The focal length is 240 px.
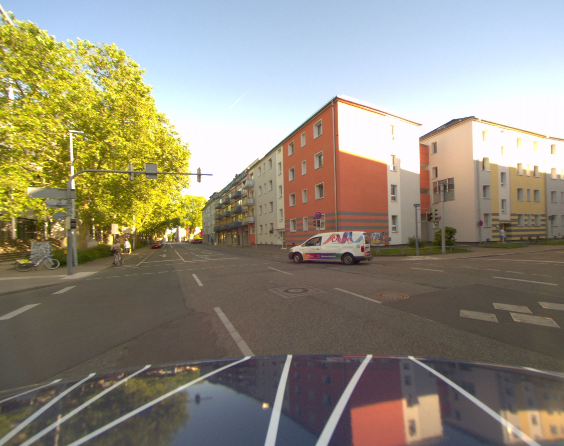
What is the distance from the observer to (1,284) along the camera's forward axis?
33.5 ft

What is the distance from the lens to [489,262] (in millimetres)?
13242

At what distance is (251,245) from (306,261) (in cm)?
2593

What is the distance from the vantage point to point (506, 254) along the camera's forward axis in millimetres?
16817

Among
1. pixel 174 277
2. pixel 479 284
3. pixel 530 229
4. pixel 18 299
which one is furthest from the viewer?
pixel 530 229

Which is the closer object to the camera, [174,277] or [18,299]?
[18,299]

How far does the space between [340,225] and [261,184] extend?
18448 millimetres

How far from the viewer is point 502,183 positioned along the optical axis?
78.2 ft

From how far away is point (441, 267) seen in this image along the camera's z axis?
11.3 metres

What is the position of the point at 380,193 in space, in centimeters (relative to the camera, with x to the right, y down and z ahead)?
(852, -249, 2032)

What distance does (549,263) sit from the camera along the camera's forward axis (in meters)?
11.4

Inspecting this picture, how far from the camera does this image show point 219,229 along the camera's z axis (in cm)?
5654

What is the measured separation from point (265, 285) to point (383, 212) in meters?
15.8

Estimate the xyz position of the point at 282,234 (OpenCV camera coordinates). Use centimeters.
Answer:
(2, 151, 2903)

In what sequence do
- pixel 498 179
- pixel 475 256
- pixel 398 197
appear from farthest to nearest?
pixel 498 179, pixel 398 197, pixel 475 256

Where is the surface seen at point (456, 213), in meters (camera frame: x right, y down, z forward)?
(17.68, -0.98, 23.44)

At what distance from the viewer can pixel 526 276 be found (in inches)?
331

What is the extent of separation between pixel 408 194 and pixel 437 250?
6917mm

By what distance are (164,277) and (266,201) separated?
2218 cm

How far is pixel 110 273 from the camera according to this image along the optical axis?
13.5 metres

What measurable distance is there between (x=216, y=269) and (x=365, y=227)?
12478 mm

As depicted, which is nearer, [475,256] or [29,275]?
[29,275]
